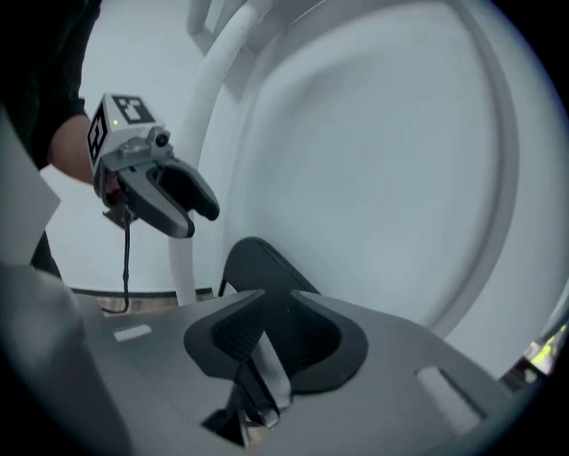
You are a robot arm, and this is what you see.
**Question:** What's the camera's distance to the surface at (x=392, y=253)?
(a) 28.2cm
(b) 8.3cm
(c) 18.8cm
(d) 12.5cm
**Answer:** (d)

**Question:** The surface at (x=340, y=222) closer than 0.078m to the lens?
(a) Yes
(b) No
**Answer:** (b)

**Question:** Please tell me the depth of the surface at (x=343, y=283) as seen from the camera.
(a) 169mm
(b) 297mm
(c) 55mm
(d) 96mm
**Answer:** (a)

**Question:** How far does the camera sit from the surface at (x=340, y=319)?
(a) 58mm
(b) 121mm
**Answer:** (a)

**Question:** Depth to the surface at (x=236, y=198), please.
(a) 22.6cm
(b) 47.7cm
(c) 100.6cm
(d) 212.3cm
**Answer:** (b)

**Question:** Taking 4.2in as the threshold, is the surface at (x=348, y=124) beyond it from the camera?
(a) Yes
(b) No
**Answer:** (a)

